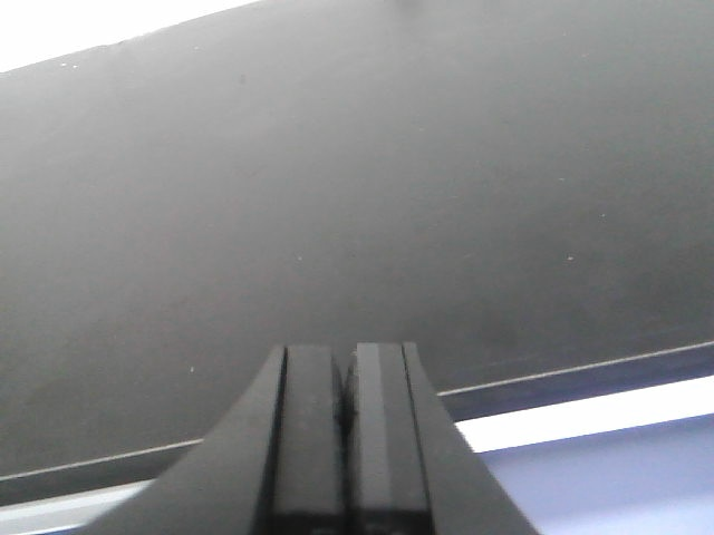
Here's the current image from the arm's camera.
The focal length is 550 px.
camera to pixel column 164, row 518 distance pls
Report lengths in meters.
I'd say 0.062 m.
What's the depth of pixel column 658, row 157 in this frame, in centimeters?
32.7 cm or so.
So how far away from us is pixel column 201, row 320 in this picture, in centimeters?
31.8 cm, roughly.
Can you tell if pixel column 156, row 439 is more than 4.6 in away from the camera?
yes
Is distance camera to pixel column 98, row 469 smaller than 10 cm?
no
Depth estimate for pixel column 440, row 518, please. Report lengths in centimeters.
About 6.6 cm from the camera.
